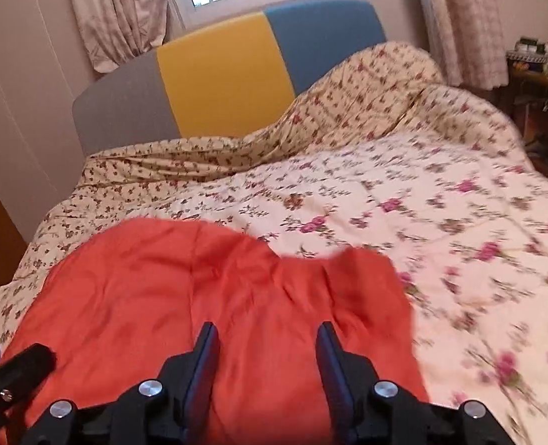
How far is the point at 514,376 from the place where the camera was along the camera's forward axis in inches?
4.97

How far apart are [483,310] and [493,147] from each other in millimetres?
539

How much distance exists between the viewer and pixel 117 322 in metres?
0.133

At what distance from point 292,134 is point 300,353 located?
0.813 metres

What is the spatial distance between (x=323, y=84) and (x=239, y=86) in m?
0.255

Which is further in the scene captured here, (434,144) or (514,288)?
(434,144)

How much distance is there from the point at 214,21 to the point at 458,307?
52.50 inches

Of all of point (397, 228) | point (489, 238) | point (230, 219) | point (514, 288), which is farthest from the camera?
point (230, 219)

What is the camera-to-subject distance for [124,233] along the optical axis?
0.600ft

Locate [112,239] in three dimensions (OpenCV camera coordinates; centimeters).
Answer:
(-10.5, 0.9, 18.0)

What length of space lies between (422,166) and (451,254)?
0.558ft

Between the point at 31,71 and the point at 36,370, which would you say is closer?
the point at 36,370

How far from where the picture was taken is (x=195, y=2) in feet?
3.571

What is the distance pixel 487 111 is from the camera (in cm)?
56.1

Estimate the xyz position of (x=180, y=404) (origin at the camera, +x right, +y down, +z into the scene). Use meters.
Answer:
(-0.025, 0.048, 0.069)

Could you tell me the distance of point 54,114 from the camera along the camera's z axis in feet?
3.685

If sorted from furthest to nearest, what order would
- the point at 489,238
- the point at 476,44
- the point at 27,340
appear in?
the point at 476,44, the point at 489,238, the point at 27,340

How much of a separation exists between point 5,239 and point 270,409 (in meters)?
1.951

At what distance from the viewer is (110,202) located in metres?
0.876

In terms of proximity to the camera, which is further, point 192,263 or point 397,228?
point 397,228

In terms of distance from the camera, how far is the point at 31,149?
1.187 metres

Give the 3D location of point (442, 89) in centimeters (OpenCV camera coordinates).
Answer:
(47.4, -38.8, 71.6)

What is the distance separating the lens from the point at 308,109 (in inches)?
34.44
